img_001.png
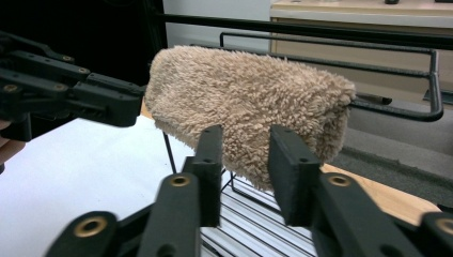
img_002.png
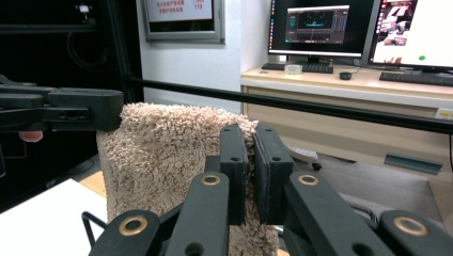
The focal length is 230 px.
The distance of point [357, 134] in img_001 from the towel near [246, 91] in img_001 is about 1.57 m.
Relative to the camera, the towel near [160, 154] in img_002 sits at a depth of 0.15 m.
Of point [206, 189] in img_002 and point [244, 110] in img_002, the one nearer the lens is point [206, 189] in img_002.
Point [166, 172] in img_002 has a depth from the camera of 0.15 m.
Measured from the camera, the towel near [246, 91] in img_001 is 0.13 m away.
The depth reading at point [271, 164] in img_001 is 0.09 m.
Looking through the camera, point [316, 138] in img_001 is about 0.12 m away.
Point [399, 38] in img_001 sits 0.77 m from the camera.
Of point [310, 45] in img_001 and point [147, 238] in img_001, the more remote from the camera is point [310, 45] in img_001.
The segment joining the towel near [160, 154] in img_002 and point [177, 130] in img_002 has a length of 0.02 m.
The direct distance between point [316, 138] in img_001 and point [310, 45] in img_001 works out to 1.33 m.
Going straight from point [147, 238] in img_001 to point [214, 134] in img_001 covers 0.05 m.
